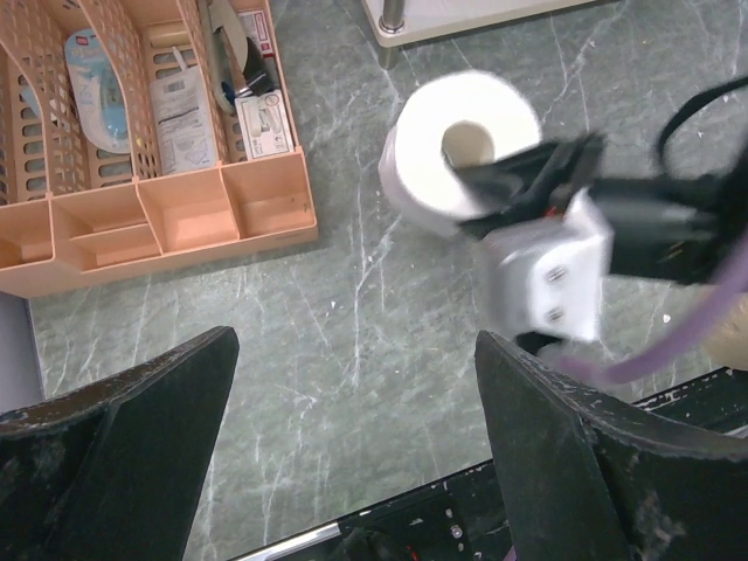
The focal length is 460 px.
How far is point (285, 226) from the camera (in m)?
0.528
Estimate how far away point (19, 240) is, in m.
0.480
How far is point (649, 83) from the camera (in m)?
0.617
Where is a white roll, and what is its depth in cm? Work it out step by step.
Position in the image: (469, 116)
Endpoints: (406, 215), (503, 79)
Size in pixels = sqrt((503 - 406)^2 + (215 - 79)^2) = 167 px
Actual size: about 11.7 cm
Depth = focal length * actual size / size in pixels = 460 * 11.7 / 167 = 32.2 cm
